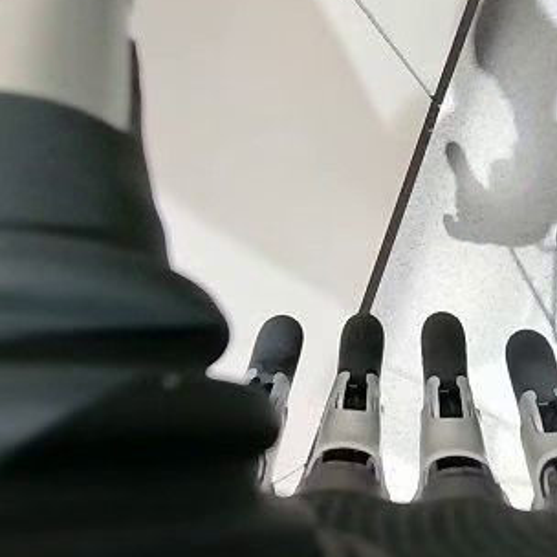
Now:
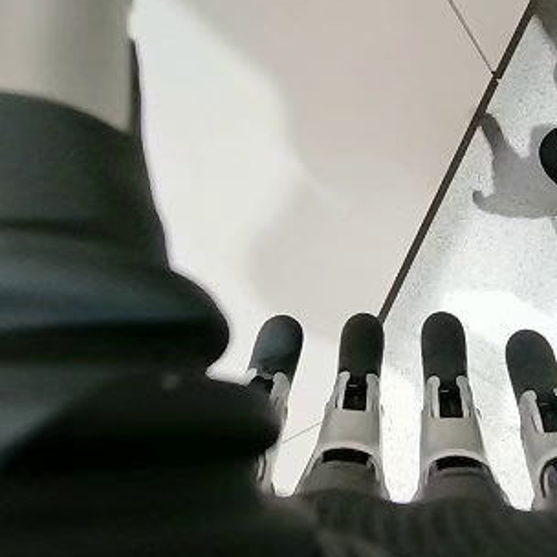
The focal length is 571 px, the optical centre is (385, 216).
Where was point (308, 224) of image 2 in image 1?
[261, 258]
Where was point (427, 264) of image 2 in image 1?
[392, 293]
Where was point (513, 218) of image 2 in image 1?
[473, 245]
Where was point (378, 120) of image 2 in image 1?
[322, 148]
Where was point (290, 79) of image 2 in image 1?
[224, 111]
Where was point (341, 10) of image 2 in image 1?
[270, 41]
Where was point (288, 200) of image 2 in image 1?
[236, 234]
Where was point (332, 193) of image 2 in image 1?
[283, 224]
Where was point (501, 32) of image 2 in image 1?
[434, 58]
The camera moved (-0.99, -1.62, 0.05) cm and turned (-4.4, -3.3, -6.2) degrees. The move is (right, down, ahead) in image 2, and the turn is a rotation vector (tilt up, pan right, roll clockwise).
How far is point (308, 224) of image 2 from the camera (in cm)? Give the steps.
Same point in image 1: (261, 258)
Lens distortion: small
Corrected for the turn = (261, 258) rotated by (4.4, 3.3, 6.2) degrees = (294, 202)
Parallax in y = 202 − 224 = -22 px
Pixels from centre = 202 − 216 = -14 px
Depth = (focal length × move down − pixels from centre × move ahead) / parallax = (571 × (-1.62) − (-14) × 0.05) / (-22) = (-925.02 − (-0.7)) / (-22) = -924.32 / (-22) = 42.0 cm
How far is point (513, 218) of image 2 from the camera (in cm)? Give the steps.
Same point in image 1: (473, 245)
Lens distortion: small
Corrected for the turn = (473, 245) rotated by (4.4, 3.3, 6.2) degrees = (505, 212)
Parallax in x = 505 − 513 = -8 px, too small to triangulate
Depth ≈ 65.4 cm
